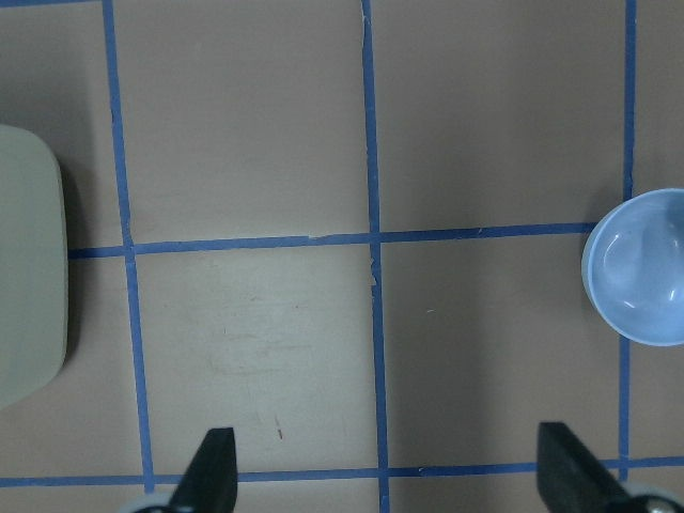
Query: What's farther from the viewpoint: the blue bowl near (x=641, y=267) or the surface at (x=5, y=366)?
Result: blue bowl near (x=641, y=267)
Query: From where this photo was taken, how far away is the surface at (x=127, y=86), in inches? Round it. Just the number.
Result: 19
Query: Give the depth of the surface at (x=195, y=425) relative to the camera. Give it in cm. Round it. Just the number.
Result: 50
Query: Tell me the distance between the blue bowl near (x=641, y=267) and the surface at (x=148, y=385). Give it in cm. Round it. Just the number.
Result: 50
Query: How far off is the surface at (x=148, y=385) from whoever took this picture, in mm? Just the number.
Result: 501
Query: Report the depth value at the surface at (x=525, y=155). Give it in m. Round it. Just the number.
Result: 0.47
